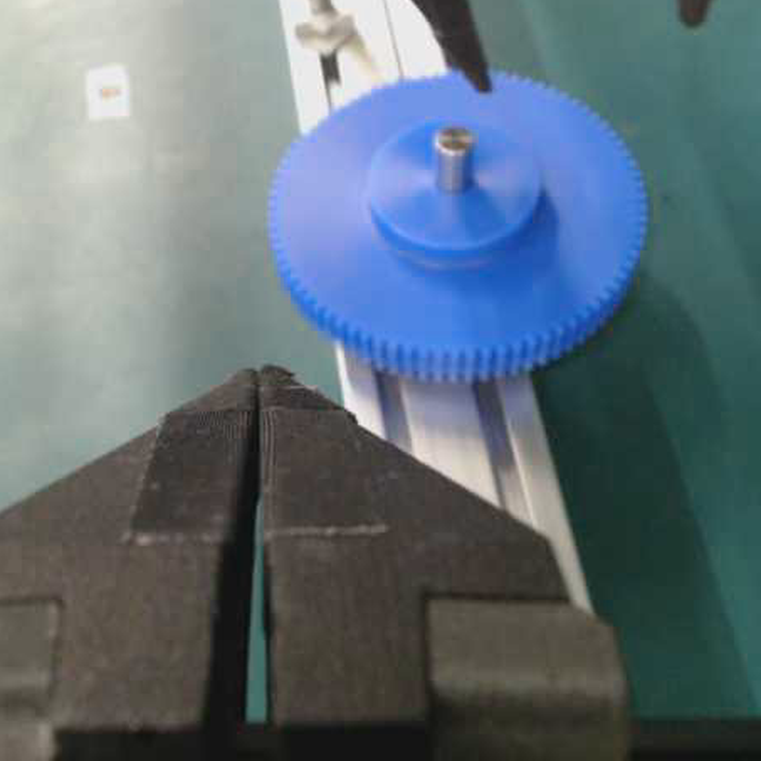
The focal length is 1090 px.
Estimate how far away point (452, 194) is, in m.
0.345
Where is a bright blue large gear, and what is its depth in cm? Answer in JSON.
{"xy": [479, 283], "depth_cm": 33.5}
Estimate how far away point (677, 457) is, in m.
0.355
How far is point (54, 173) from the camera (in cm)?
45.8
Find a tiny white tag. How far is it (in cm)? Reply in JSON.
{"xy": [106, 81], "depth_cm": 48.4}
